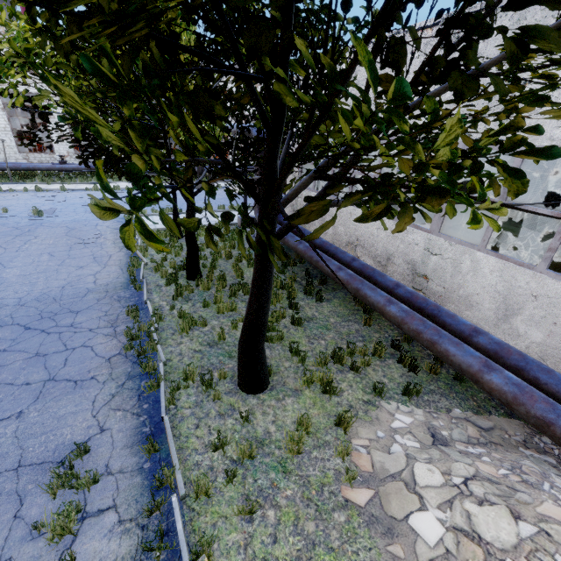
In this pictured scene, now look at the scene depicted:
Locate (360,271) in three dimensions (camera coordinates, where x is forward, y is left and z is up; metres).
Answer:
(9.55, -2.73, 0.31)

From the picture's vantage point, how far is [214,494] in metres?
4.39

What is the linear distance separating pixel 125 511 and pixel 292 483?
8.27 feet

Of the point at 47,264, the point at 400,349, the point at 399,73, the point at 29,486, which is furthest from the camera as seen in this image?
the point at 47,264

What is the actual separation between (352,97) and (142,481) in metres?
5.86

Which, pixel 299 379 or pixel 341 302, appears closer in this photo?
pixel 299 379

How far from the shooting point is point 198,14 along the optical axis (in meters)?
2.61

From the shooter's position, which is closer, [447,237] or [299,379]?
[299,379]

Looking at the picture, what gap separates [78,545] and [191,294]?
6.64 metres

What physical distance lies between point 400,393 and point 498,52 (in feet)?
26.0

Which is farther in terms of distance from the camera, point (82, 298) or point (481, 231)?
point (82, 298)

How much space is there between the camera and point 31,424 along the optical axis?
17.1ft

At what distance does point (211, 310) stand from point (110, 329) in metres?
2.79

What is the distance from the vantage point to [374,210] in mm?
1874

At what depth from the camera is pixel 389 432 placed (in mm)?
5504

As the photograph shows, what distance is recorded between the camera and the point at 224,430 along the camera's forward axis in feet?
17.5

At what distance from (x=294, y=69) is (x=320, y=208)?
1.27 meters

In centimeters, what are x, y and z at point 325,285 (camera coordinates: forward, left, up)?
(1084, -175, -19)

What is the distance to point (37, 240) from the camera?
42.3ft

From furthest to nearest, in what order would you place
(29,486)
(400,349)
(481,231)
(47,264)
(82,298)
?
1. (47,264)
2. (82,298)
3. (481,231)
4. (400,349)
5. (29,486)

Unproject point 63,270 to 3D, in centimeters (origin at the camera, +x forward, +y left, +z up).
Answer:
(1054, 815, 38)

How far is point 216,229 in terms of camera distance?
225cm

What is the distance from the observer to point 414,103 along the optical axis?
2.79 m
